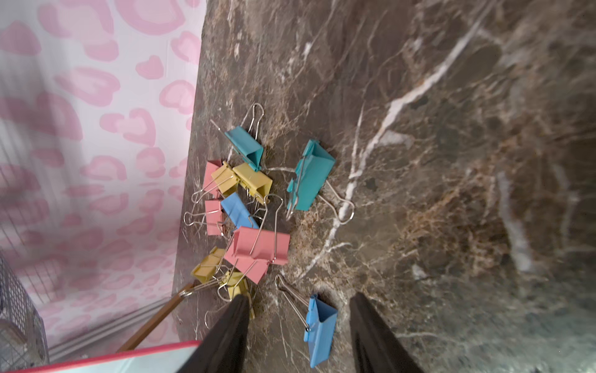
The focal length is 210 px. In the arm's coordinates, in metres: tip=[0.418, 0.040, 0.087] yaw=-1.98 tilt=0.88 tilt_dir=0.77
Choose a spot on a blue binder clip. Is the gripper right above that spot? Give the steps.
Blue binder clip: pixel (319, 321)
Spot straight below the gripper: (377, 254)
Error right in the picture ≈ -0.035 m
Error up in the picture ≈ -0.062 m
Picture right, in the arm's axes = (cos(yaw), sin(yaw)) = (cos(-1.98), sin(-1.98)) = (-0.398, -0.917)
Picture up, in the arm's axes = (-sin(yaw), cos(yaw)) = (0.917, -0.398)
Move = error right × picture right + error up × picture up = -0.035 × (-0.398, -0.917) + (-0.062) × (0.917, -0.398) = (-0.043, 0.057) m
New position = tip + move = (0.418, 0.040) + (-0.043, 0.057) = (0.375, 0.097) m
Length of the move = √((-0.043)² + 0.057²) = 0.071 m
Lined up (within 0.02 m)? 0.071 ≥ 0.02, so no
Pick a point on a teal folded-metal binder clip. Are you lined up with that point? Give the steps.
Teal folded-metal binder clip: pixel (247, 146)
Spot straight below the gripper: (377, 254)
Error right in the picture ≈ -0.133 m
Error up in the picture ≈ 0.068 m
Picture right, in the arm's axes = (cos(yaw), sin(yaw)) = (cos(-1.98), sin(-1.98)) = (-0.398, -0.917)
Picture up, in the arm's axes = (-sin(yaw), cos(yaw)) = (0.917, -0.398)
Move = error right × picture right + error up × picture up = -0.133 × (-0.398, -0.917) + 0.068 × (0.917, -0.398) = (0.115, 0.095) m
New position = tip + move = (0.418, 0.040) + (0.115, 0.095) = (0.533, 0.135) m
Length of the move = √(0.115² + 0.095²) = 0.149 m
Lined up (within 0.02 m)? 0.149 ≥ 0.02, so no
